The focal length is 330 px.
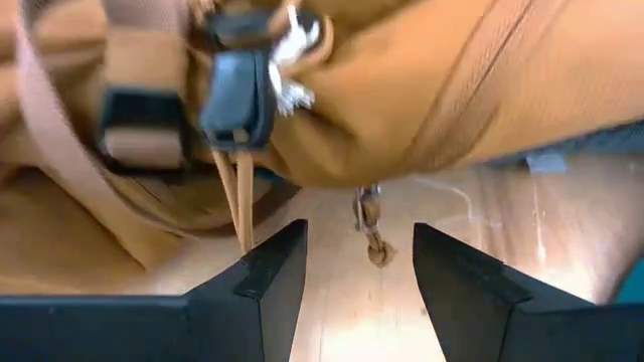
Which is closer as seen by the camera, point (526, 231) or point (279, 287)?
point (279, 287)

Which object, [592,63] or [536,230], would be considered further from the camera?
[536,230]

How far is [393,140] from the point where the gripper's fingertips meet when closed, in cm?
3.7

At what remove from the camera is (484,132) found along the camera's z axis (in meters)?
0.095

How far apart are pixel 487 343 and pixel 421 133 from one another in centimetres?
5.5

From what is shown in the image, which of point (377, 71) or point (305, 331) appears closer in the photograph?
point (377, 71)

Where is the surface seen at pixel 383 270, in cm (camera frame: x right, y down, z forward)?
(2.7, 4.0, 15.1)

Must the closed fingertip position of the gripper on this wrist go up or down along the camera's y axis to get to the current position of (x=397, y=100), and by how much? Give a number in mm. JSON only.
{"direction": "up", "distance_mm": 42}

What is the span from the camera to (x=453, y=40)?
0.281 ft

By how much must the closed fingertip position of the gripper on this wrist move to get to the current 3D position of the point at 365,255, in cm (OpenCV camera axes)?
(0.9, 1.5, 4.6)

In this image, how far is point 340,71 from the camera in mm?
87

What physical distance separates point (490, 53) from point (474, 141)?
0.080 feet

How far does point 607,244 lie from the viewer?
0.161m

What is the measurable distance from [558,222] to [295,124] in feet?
0.516

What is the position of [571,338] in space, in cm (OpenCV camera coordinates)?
(3.5, 2.2, 4.6)

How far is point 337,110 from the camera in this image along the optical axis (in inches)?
3.49

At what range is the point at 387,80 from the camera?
3.43 inches

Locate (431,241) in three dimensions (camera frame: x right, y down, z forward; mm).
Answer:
(29, 16, 89)

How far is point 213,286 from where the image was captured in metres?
0.063

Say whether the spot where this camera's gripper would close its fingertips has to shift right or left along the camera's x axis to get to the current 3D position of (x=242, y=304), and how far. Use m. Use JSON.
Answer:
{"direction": "left", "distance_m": 0.025}

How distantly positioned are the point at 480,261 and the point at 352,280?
8.1cm

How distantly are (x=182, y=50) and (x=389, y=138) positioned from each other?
6.2 centimetres

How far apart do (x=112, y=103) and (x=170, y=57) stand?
0.065 feet

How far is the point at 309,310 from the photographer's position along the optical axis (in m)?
0.141

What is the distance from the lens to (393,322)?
139mm
